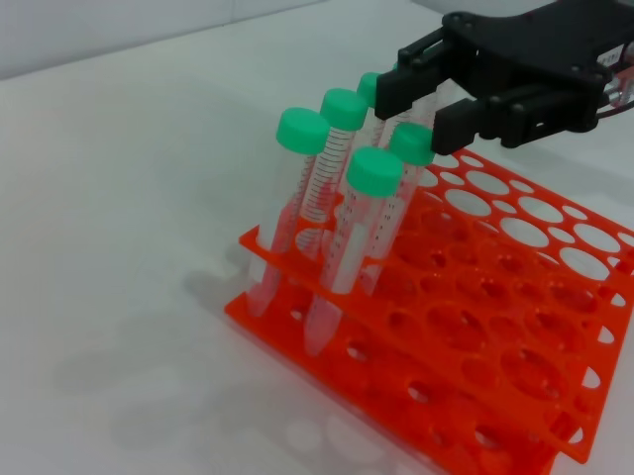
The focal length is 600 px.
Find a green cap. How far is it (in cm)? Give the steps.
Position in the image: (374, 172)
Opposite edges: (349, 163), (399, 180)
Apparent span = √((399 - 349)² + (180 - 163)²) = 53 px
Real span ≈ 2.0 cm
Depth = focal length × real span / apparent span = 600 × 2.0 / 53 = 22.6 cm
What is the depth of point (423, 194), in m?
0.361
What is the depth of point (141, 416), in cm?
25.4
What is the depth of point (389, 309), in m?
0.267
